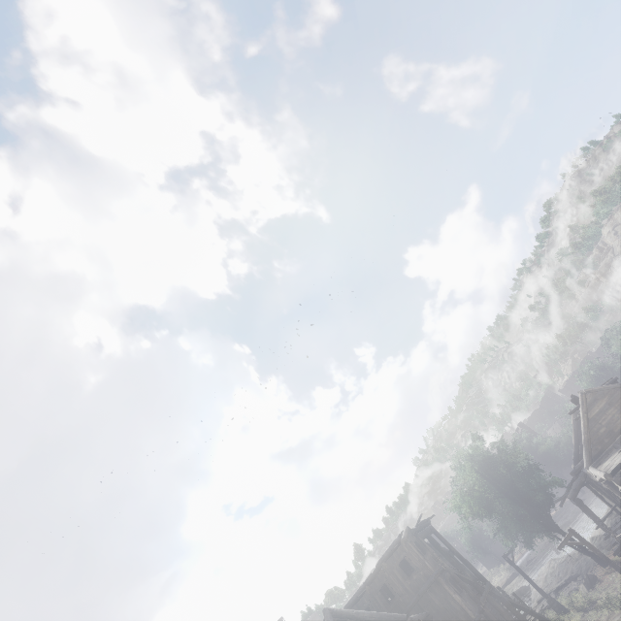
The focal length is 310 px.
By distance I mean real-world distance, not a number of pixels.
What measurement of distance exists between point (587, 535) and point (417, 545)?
4197 centimetres

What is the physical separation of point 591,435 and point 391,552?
16470 mm

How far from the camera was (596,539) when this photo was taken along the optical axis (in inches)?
1230

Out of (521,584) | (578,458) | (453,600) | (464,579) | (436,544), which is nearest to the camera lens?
(453,600)

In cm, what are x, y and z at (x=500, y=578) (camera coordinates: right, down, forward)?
(3412, 4825, 5584)

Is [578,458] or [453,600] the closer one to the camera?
[453,600]

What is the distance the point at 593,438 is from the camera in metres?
21.7

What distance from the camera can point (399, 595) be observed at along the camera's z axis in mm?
21656

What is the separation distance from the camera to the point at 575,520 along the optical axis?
5031 centimetres

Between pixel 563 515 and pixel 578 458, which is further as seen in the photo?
pixel 563 515

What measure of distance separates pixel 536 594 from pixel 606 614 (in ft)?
66.3

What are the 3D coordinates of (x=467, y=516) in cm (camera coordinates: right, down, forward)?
(1454, 1913, 2881)

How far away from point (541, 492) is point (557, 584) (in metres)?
12.3

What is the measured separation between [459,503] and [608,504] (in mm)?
13883

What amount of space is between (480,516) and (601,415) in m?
14.4

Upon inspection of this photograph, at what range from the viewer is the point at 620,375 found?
197ft

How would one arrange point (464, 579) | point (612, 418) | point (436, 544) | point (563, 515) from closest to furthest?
1. point (612, 418)
2. point (464, 579)
3. point (436, 544)
4. point (563, 515)

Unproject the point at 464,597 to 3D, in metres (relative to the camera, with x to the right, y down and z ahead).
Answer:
(10.15, 18.92, 20.48)

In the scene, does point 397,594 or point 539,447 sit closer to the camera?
point 397,594

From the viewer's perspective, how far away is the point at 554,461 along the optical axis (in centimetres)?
5753

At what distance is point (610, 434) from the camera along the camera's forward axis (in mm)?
21266

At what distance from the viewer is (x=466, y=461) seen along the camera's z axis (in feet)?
108

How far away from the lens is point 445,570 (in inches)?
882
